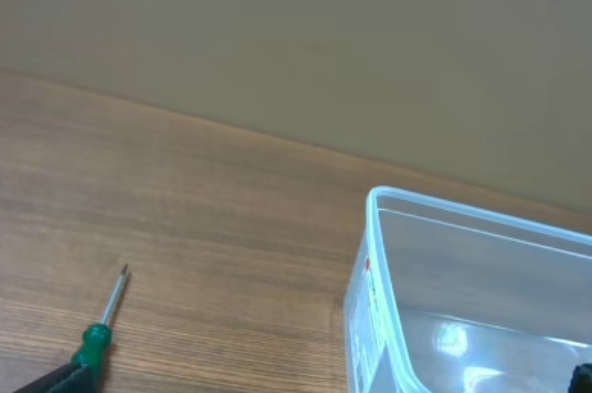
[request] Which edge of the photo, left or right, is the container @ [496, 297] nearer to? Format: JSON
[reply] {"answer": "right"}
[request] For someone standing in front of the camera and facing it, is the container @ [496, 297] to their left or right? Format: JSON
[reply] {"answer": "left"}
